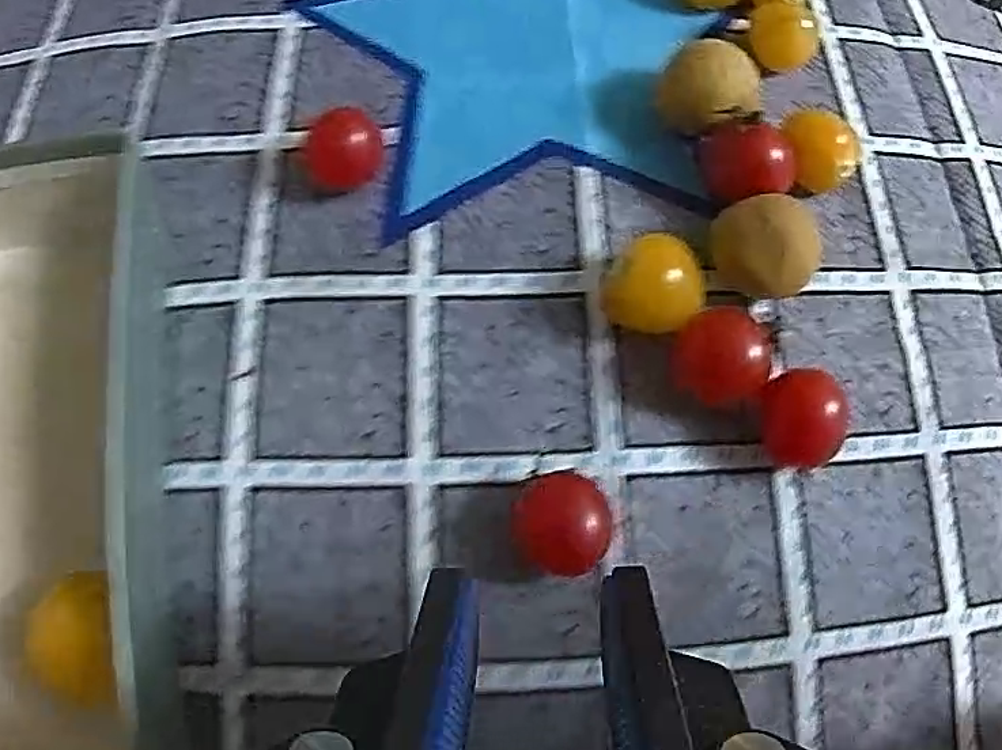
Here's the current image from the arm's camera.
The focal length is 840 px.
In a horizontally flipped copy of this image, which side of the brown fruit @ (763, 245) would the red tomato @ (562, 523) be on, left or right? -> Right.
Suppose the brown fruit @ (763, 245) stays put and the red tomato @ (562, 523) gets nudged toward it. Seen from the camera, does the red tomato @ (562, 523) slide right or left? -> Right.
